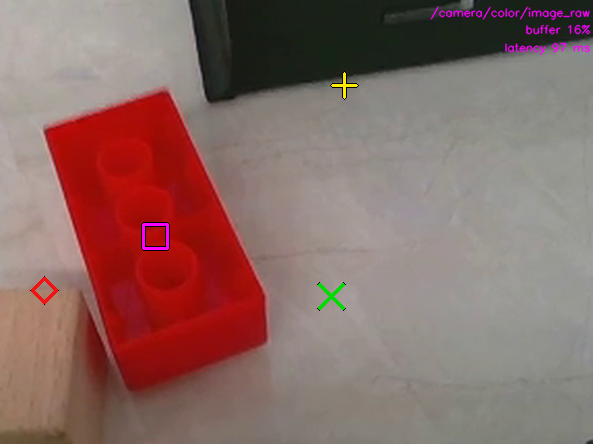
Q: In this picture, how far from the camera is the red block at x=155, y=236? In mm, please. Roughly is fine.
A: 166
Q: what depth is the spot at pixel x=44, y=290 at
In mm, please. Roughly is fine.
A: 152
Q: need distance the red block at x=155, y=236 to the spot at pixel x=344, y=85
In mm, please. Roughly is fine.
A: 83
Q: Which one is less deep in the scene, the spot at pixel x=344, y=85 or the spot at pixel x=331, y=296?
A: spot at pixel x=331, y=296
